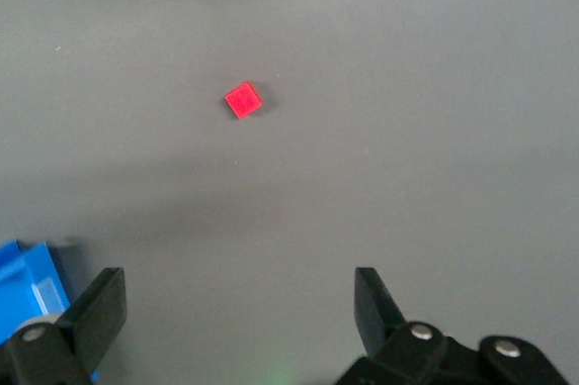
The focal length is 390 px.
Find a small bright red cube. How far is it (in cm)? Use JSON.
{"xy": [242, 99], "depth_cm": 53.0}
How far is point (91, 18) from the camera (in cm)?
52.5
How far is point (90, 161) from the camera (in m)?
0.576
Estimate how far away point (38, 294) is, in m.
0.564
